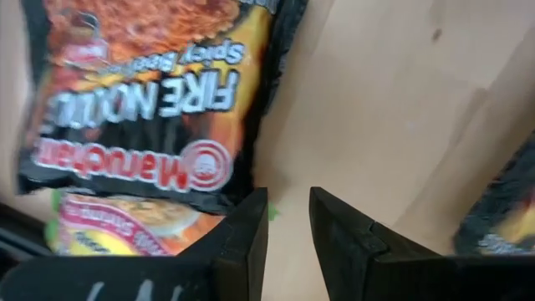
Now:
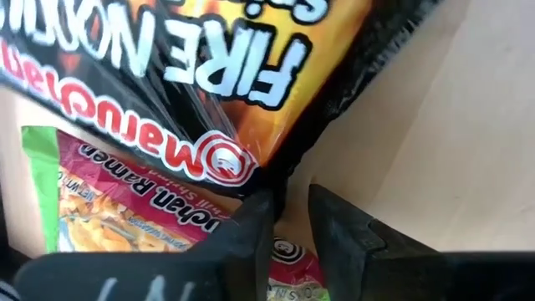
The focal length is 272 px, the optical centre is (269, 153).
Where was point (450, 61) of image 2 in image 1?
[318, 68]
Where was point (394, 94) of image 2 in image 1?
[290, 84]
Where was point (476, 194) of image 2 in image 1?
[334, 145]
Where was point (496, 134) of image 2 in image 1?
[341, 110]
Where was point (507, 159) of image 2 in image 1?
[348, 124]
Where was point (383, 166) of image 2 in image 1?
[285, 127]
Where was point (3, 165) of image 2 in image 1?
[6, 122]
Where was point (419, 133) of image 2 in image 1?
[304, 108]
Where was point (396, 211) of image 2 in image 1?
[293, 155]
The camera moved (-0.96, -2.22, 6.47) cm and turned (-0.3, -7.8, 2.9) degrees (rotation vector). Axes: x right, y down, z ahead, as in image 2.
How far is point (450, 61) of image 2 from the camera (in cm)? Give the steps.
Same point in image 1: (318, 68)
Lens distortion: small
Corrected for the turn = (318, 68) rotated by (0.3, 7.8, -2.9) degrees = (353, 60)
Parallax in x = 353 - 450 = -97 px
Pixels from centre = 353 - 269 = 84 px
Depth = (focal length × move right - pixels from centre × move ahead) / parallax = (272 × (-0.96) - 84 × 6.47) / (-97) = (-261.12 - 543.48) / (-97) = -804.6 / (-97) = 8.3 cm
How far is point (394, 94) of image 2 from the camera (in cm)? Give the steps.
Same point in image 1: (290, 84)
Lens distortion: small
Corrected for the turn = (290, 84) rotated by (0.3, 7.8, -2.9) degrees = (324, 79)
Parallax in x = 324 - 394 = -70 px
Pixels from centre = 324 - 269 = 55 px
Depth = (focal length × move right - pixels from centre × move ahead) / parallax = (272 × (-0.96) - 55 × 6.47) / (-70) = (-261.12 - 355.85) / (-70) = -616.97 / (-70) = 8.8 cm
